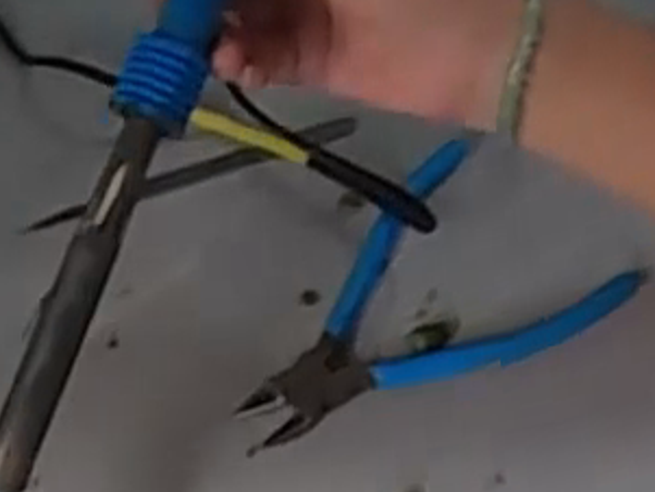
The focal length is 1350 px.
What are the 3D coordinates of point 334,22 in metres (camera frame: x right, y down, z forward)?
(0.002, -0.072, 0.436)

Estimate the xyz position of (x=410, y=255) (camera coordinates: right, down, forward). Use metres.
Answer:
(0.032, 0.004, 0.525)

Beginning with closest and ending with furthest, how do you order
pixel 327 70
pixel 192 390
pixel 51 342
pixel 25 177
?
pixel 51 342 < pixel 327 70 < pixel 192 390 < pixel 25 177

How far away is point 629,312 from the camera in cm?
49.9

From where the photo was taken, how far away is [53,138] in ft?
1.978

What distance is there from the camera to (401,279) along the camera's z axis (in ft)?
1.708

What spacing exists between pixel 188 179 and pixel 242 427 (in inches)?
4.96

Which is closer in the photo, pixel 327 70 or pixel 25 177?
pixel 327 70

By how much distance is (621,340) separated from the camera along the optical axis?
493 millimetres

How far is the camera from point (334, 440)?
1.581ft

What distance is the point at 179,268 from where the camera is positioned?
21.35 inches

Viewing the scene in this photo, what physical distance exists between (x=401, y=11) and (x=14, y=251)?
0.217 metres

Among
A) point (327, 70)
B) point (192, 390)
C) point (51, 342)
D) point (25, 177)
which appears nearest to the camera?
point (51, 342)

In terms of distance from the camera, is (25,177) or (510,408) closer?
(510,408)

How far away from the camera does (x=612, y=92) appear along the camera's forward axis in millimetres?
459

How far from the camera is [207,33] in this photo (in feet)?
1.406

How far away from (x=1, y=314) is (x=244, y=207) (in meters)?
0.106

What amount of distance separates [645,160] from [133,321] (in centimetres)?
20.5

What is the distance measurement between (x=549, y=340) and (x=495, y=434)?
0.042m

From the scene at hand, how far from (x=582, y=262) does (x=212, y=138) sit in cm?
17.2

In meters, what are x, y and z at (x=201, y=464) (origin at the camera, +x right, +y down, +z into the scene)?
(-0.045, 0.078, 0.483)

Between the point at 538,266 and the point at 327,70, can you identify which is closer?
the point at 327,70

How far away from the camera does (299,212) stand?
553mm
